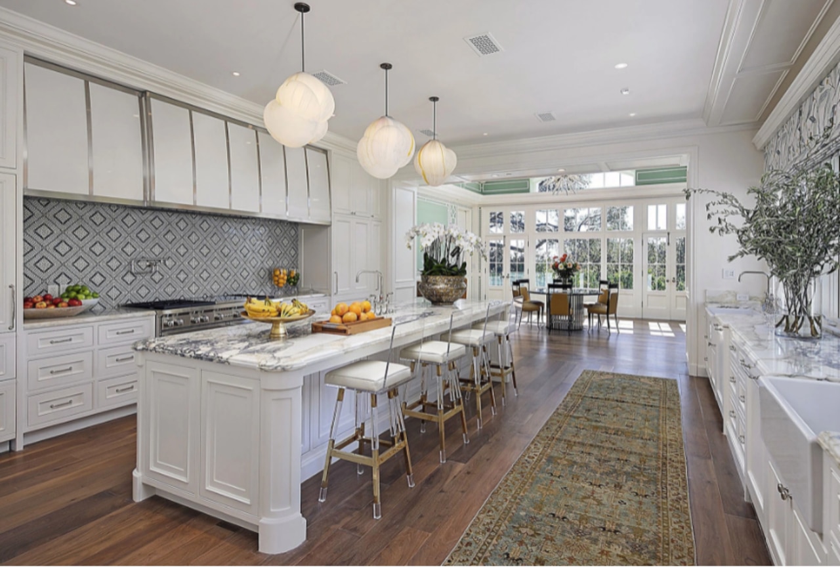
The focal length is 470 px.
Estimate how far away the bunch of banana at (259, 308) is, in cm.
262.7
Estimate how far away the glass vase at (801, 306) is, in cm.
281.2
